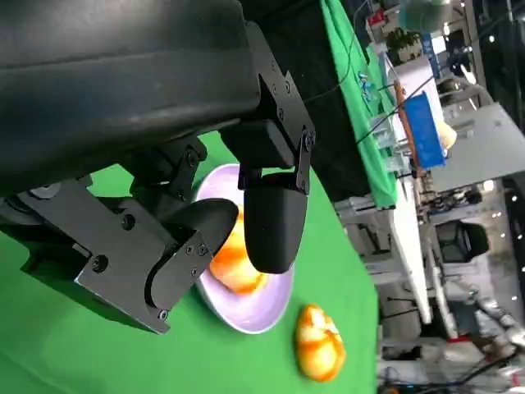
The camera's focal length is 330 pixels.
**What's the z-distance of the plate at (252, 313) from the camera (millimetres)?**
375 millimetres

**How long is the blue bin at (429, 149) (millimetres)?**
232 millimetres

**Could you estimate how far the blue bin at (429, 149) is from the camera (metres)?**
1.018 metres

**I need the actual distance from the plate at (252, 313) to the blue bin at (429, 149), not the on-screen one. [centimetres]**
88.3 centimetres

